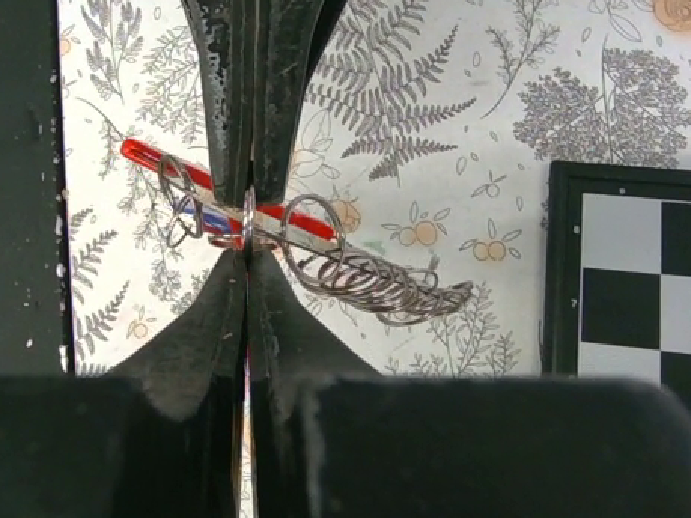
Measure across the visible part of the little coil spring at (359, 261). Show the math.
Physical size ≈ 17.1 cm
Edge pixels: (163, 192), (468, 300)
Size in the image = √((468 − 163)² + (300 − 192)²) = 324 px
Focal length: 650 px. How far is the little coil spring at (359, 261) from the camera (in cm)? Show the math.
Distance = focal length × physical size / size in the image = 650 × 17.1 / 324 = 34.3 cm
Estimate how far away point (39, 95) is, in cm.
38.6
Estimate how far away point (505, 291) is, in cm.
33.2
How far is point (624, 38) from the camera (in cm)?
34.5
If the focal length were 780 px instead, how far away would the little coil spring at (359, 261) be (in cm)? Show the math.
Distance = focal length × physical size / size in the image = 780 × 17.1 / 324 = 41.2 cm
